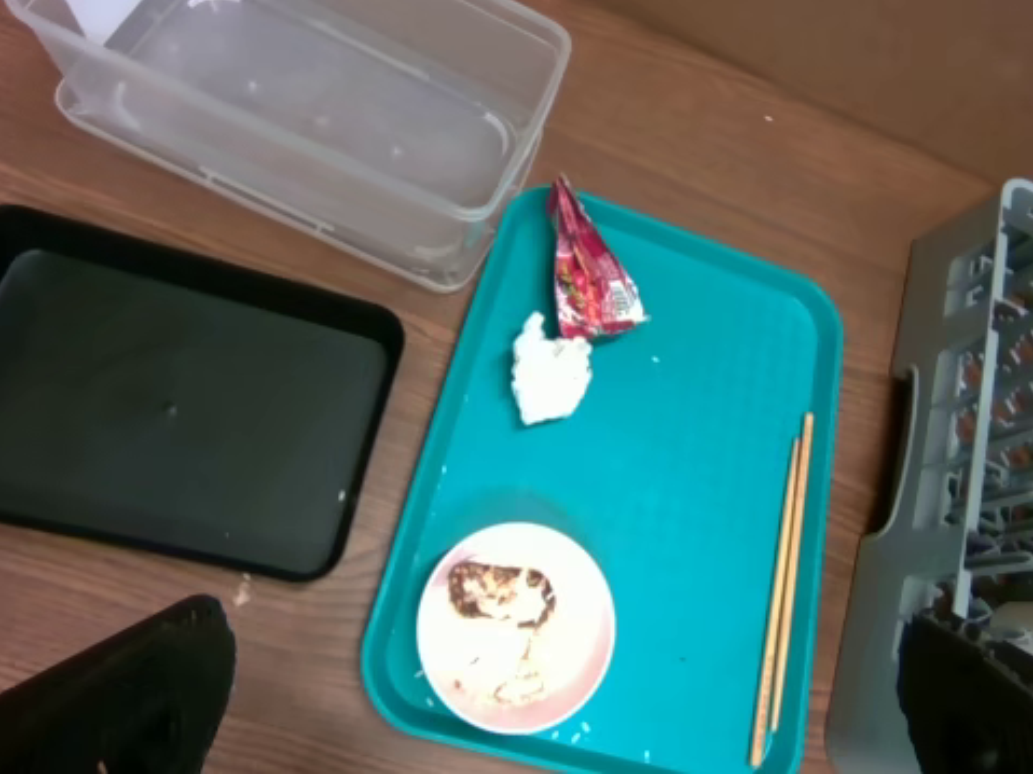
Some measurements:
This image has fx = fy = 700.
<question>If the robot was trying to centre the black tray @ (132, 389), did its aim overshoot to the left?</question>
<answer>No</answer>
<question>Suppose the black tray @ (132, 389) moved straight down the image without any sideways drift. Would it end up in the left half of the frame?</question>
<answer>Yes</answer>
